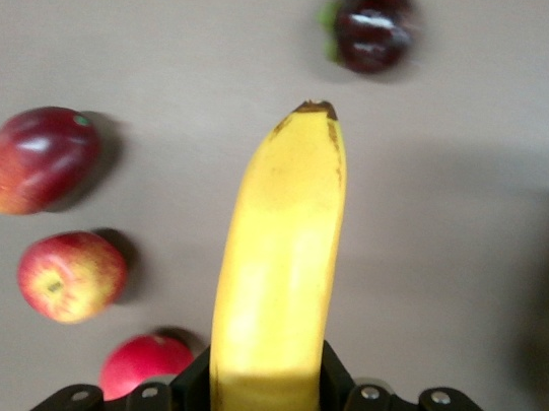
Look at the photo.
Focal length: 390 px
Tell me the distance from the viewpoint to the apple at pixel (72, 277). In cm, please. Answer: 31 cm
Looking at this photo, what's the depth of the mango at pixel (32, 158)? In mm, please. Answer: 304 mm
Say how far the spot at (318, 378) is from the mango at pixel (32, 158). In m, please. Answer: 0.28 m
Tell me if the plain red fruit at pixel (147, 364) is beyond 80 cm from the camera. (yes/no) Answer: no
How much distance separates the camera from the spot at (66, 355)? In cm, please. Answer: 40 cm
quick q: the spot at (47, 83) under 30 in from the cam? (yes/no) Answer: yes
